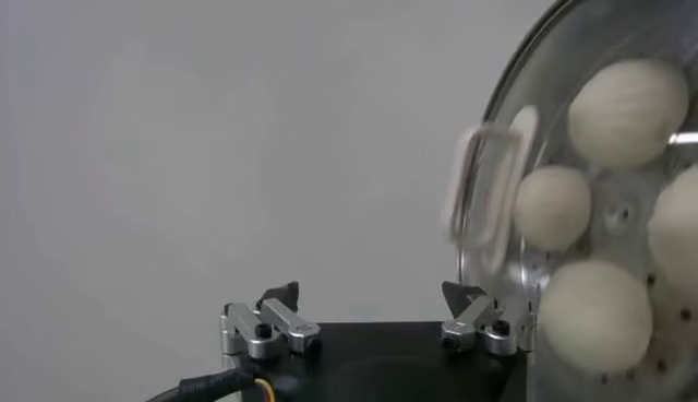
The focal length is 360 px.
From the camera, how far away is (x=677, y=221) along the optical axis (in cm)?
16.8

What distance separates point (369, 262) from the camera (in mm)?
574

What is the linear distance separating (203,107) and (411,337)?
0.507 m

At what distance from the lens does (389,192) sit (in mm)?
568

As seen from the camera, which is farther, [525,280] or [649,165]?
[525,280]

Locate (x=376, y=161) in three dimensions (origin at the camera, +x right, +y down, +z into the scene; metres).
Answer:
(0.038, -0.068, 0.564)

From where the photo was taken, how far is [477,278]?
37.1 centimetres

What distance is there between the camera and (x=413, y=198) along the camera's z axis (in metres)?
0.570

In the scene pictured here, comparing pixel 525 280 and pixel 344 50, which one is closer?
pixel 525 280

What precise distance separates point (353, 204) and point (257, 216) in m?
0.152

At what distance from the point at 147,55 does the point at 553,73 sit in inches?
21.70

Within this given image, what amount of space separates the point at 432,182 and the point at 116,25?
1.770 feet

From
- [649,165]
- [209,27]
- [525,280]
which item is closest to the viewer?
[649,165]

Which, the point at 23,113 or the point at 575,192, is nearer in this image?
the point at 575,192

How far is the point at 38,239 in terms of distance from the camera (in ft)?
1.828

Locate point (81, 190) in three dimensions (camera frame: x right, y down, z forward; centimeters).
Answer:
(-42.3, -2.1, 55.3)

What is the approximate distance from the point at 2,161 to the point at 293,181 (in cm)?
44.9

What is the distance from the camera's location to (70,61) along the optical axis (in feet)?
1.764

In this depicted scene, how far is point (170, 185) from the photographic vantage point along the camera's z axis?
55.6cm

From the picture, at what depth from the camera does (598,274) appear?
0.245 m

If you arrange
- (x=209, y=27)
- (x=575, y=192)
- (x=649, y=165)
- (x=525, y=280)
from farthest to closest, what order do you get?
(x=209, y=27)
(x=525, y=280)
(x=575, y=192)
(x=649, y=165)

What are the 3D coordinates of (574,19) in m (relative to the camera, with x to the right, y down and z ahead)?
(0.175, -0.145, 0.279)

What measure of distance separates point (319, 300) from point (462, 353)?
1.457 ft
